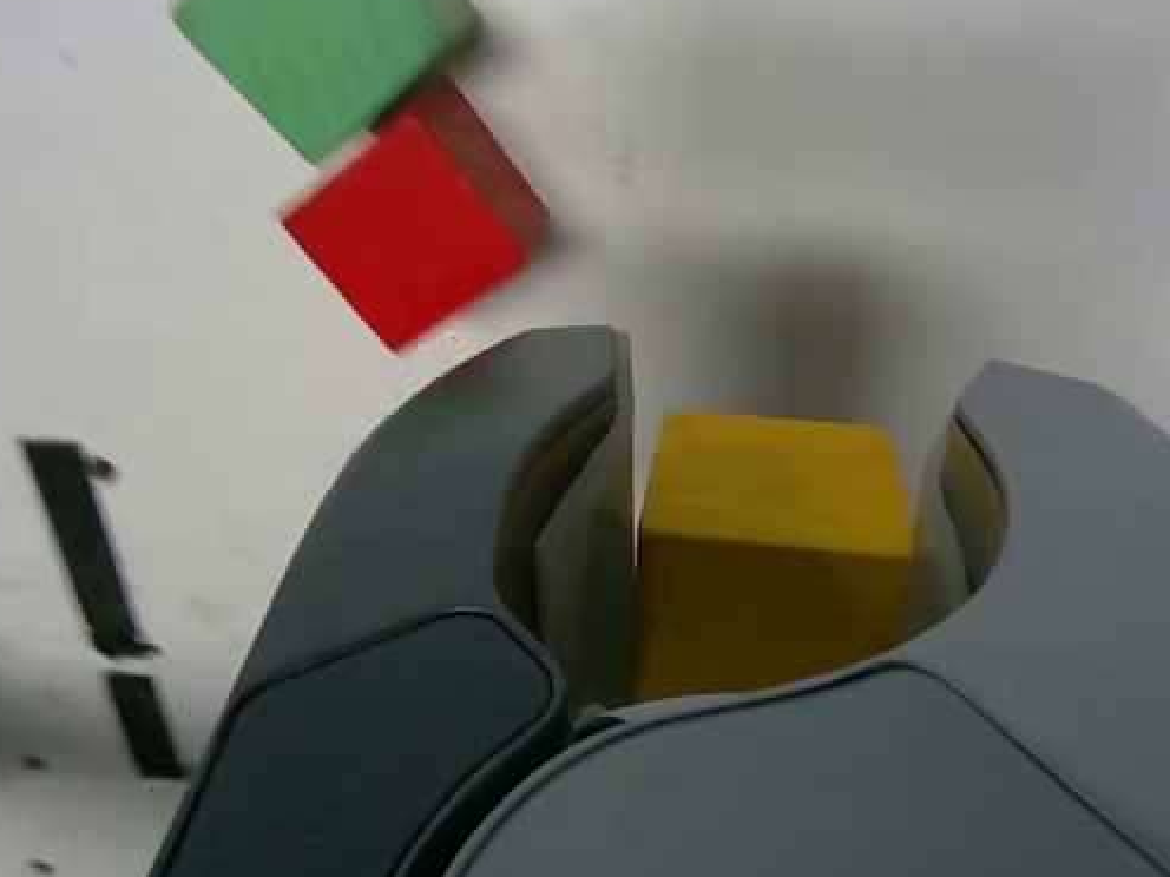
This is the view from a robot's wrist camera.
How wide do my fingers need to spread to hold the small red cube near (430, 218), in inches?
Roughly 2.0 in.
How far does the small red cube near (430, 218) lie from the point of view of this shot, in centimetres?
Roughly 19.8 cm.
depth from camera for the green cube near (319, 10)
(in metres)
Roughly 0.183 m.
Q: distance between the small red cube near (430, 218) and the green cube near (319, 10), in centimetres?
Roughly 4.5 cm.
